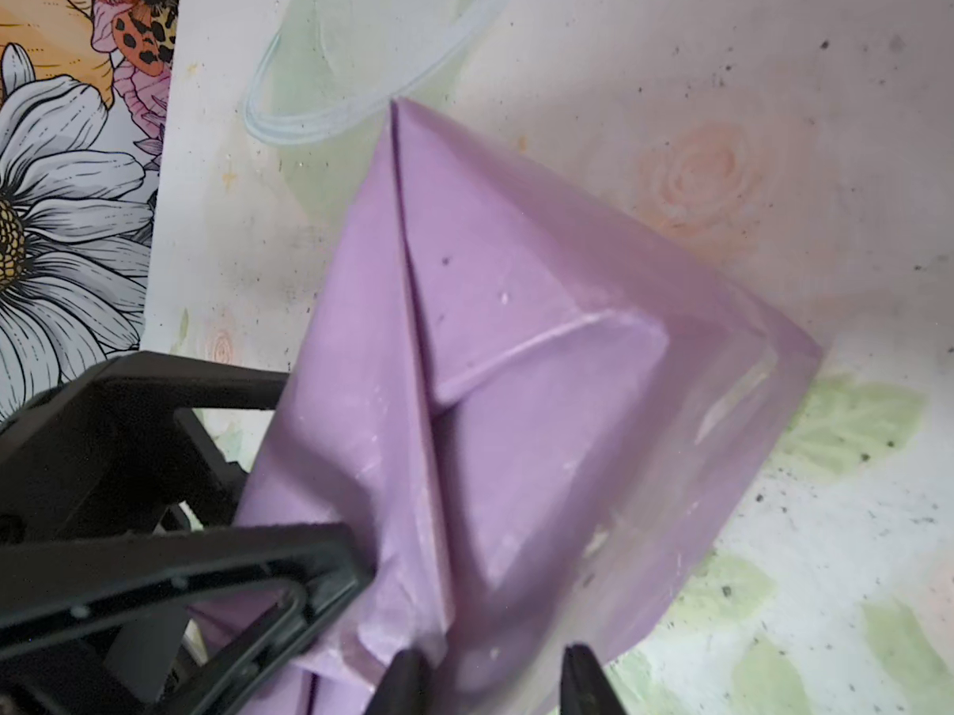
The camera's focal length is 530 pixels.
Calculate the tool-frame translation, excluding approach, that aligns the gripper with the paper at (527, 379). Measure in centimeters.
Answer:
Right 0.6 cm / up 5.1 cm.
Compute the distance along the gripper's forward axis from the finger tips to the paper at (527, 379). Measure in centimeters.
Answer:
0.7 cm.
